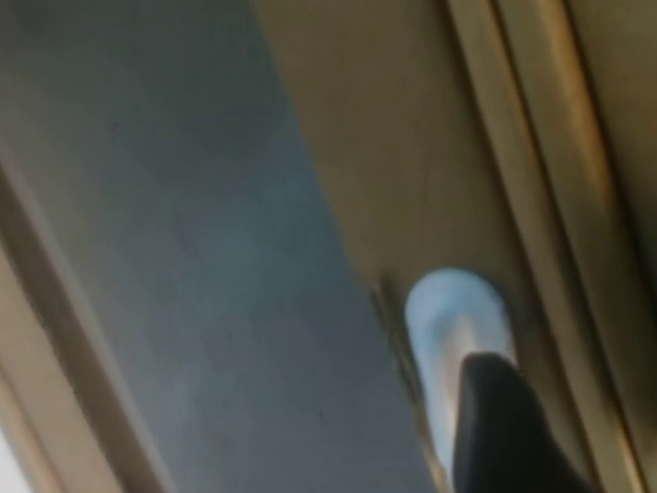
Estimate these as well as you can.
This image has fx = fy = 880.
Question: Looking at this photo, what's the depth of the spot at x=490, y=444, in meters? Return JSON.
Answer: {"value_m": 0.086}

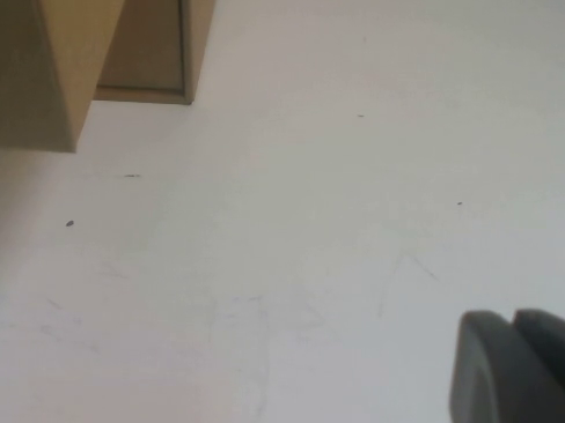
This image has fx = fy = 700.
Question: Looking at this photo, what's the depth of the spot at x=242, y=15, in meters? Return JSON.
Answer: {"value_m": 0.510}

